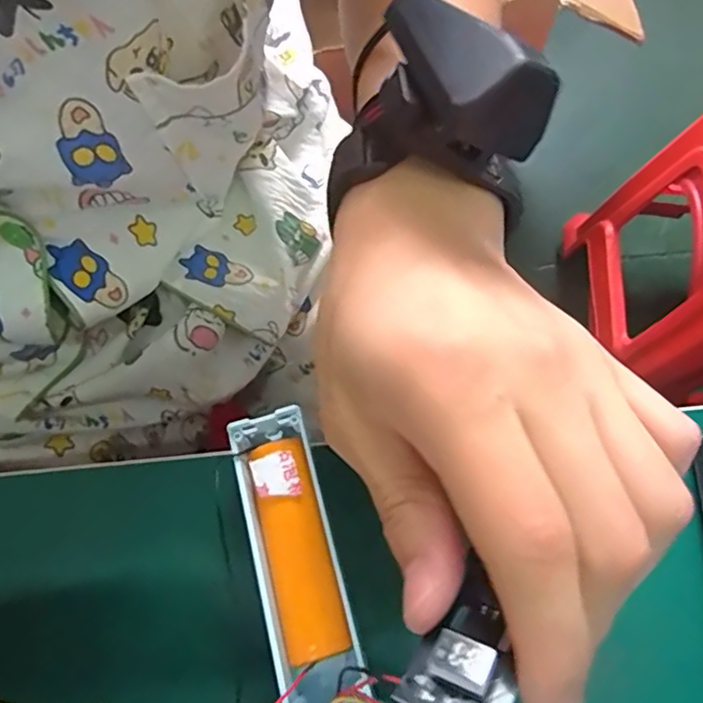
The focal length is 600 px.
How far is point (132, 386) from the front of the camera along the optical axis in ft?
1.274

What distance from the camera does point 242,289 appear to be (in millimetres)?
383

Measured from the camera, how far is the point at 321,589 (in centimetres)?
19.7

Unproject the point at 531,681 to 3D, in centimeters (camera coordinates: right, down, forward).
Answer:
(3.8, 6.9, 12.4)

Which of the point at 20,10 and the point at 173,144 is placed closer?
the point at 20,10

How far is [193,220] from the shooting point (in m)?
0.385

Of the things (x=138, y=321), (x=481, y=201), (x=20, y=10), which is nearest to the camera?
(x=481, y=201)

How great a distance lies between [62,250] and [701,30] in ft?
4.834

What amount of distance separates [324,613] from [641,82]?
154.6cm

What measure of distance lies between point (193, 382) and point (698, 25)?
1446 millimetres

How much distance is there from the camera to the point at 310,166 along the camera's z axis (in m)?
0.420

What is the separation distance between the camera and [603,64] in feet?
4.588

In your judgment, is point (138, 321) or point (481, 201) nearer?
point (481, 201)

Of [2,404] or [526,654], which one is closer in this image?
[526,654]

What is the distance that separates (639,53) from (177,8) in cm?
142.6

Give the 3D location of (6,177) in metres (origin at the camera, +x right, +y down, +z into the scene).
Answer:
(-0.144, -0.073, 0.262)

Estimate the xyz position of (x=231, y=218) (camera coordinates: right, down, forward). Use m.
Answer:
(-0.080, -0.089, 0.406)

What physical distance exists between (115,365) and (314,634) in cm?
25.3

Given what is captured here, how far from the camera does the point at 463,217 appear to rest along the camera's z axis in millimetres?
202

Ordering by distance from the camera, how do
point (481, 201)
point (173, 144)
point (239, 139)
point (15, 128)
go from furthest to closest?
point (239, 139) > point (173, 144) > point (15, 128) > point (481, 201)

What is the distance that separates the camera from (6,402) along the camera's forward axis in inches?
14.91

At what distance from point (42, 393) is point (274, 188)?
193 mm

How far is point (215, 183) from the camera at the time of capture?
1.195 ft
